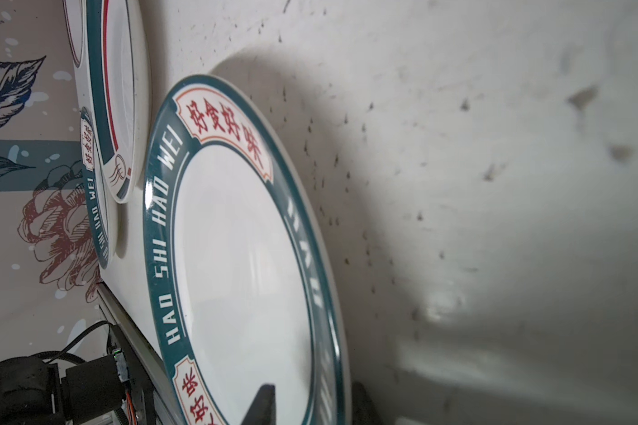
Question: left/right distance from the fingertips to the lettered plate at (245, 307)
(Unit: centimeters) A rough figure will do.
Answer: 3 centimeters to the left

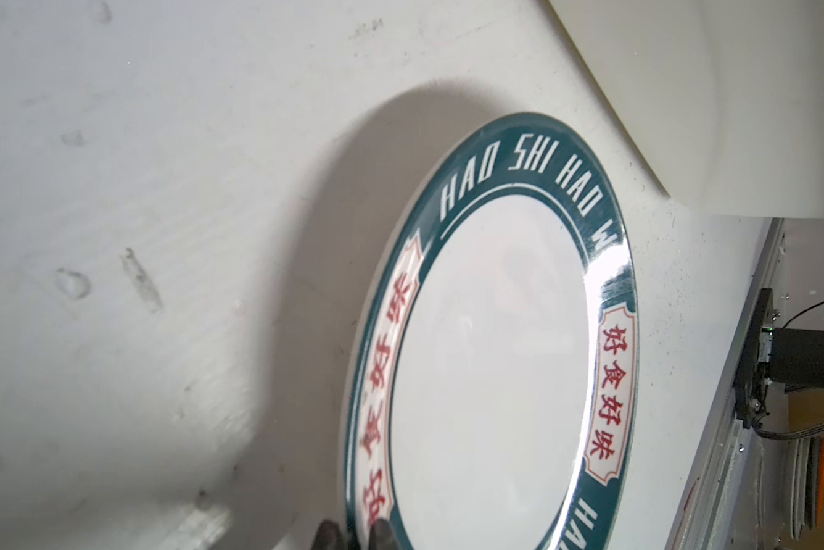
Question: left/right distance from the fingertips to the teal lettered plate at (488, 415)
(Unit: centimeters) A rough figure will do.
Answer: 5 centimeters to the right

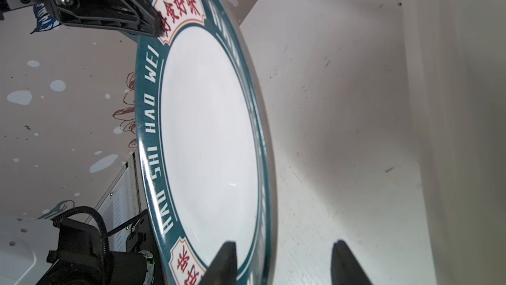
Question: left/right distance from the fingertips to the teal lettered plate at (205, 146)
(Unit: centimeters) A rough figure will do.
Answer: 4 centimeters to the left

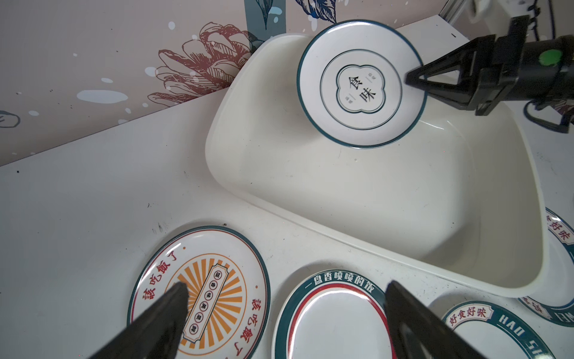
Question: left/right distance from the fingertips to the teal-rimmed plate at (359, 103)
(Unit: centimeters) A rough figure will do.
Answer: 11 centimeters to the right

